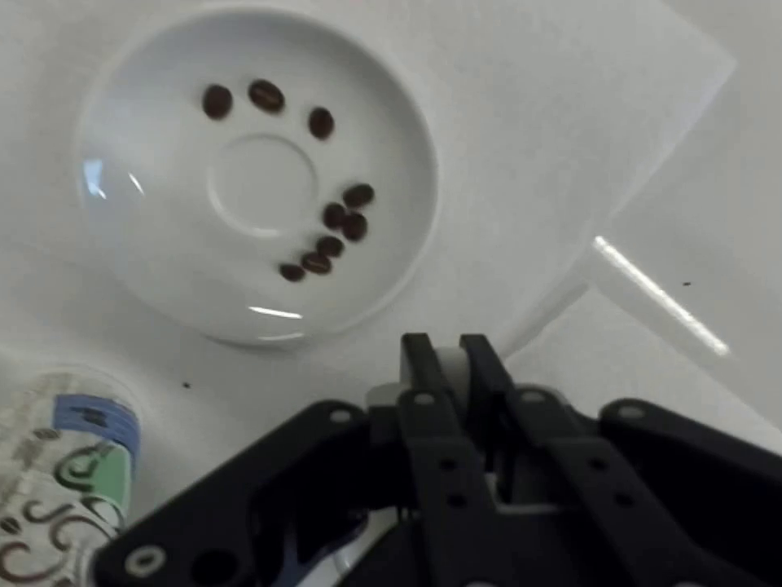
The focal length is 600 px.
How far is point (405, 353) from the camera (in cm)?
15.9
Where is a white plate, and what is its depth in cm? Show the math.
Location: (208, 192)
Edges: (80, 193), (434, 154)
Size in the image = √((434 − 80)² + (193 − 154)²) = 356 px
Physical size ≈ 12.2 cm
Depth = focal length × physical size ÷ size in the image = 600 × 12.2 ÷ 356 = 20.6 cm
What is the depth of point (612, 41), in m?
0.193
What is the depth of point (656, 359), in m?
0.270
